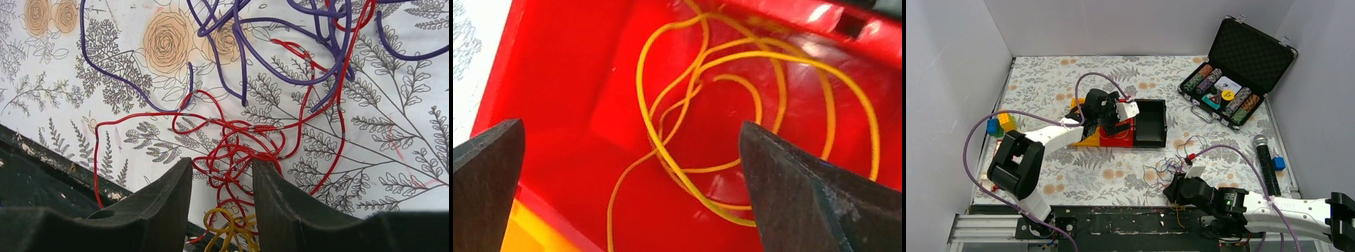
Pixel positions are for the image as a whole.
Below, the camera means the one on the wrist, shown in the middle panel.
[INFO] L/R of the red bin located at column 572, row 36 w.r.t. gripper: left
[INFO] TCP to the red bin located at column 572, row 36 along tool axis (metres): 0.06
